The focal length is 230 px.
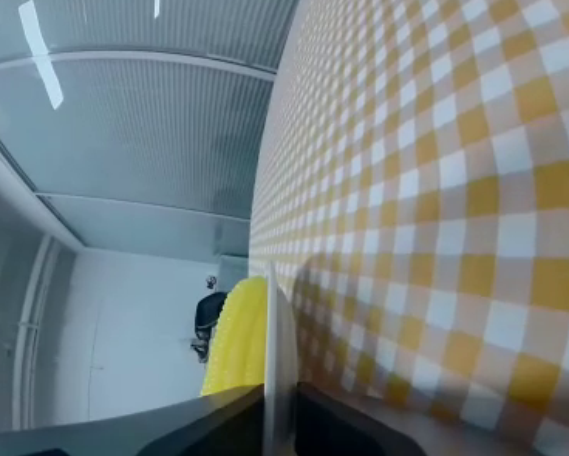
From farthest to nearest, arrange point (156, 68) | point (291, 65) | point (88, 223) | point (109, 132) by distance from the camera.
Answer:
point (88, 223)
point (109, 132)
point (156, 68)
point (291, 65)

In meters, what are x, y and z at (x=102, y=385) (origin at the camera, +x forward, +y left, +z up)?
(1.774, 2.004, -1.614)

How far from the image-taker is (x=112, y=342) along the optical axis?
79.33 inches

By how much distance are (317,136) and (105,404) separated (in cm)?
312.4

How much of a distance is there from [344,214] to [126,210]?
2015 millimetres

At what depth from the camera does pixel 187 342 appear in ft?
7.307

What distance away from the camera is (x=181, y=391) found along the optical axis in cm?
197.4

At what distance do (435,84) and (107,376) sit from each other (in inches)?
122.16

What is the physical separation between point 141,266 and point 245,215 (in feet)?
5.212

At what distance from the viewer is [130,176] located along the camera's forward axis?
1340 millimetres

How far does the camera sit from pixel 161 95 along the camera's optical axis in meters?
0.903

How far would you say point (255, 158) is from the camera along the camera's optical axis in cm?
125.5

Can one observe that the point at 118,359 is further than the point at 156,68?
Yes

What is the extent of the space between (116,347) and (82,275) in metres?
0.954

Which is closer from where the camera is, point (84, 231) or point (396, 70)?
point (396, 70)

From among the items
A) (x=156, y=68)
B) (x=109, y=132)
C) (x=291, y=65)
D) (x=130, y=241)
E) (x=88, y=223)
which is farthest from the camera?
(x=130, y=241)

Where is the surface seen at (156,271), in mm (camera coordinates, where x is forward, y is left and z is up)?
(2445, 1463, -456)

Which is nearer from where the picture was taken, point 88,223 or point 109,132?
point 109,132

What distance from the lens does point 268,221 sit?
1.137 ft

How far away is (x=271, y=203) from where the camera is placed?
1.143 feet

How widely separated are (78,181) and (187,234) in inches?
38.35

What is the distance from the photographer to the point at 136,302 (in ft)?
7.434

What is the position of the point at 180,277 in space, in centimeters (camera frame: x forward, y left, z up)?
(248.7, 119.5, -53.6)
